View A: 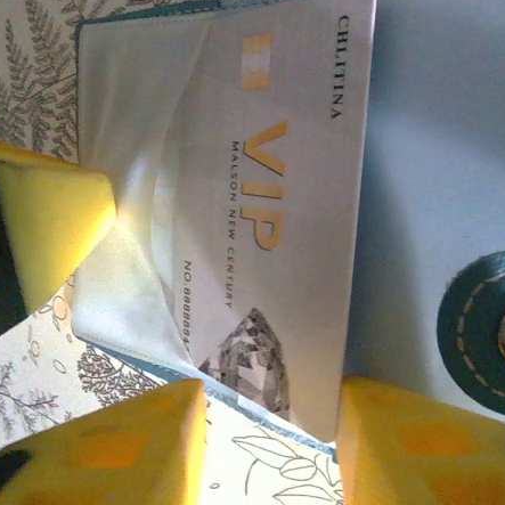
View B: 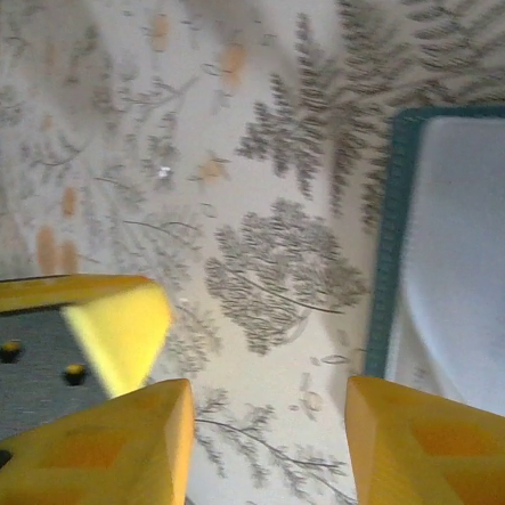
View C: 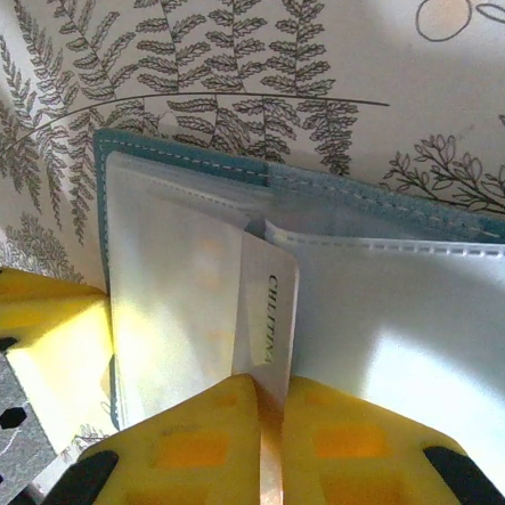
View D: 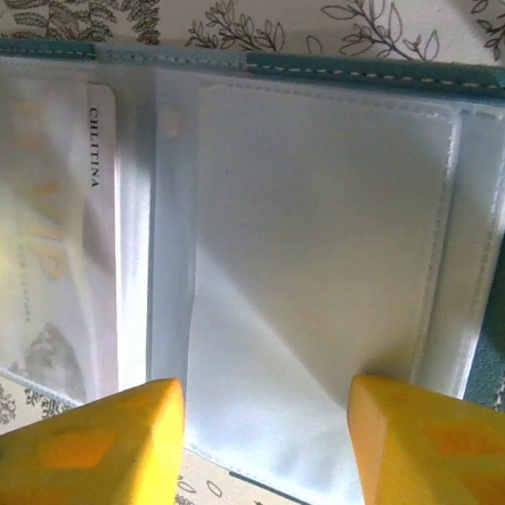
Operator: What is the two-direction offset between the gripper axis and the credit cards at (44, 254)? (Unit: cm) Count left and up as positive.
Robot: (5.9, 1.7)
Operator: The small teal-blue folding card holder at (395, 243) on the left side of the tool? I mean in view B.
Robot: no
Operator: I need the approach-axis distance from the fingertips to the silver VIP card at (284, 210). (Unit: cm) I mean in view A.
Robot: 1.4
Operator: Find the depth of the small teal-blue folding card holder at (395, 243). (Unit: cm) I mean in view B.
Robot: 12.3
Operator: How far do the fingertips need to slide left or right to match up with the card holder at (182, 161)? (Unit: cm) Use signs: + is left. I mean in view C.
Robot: 2.1
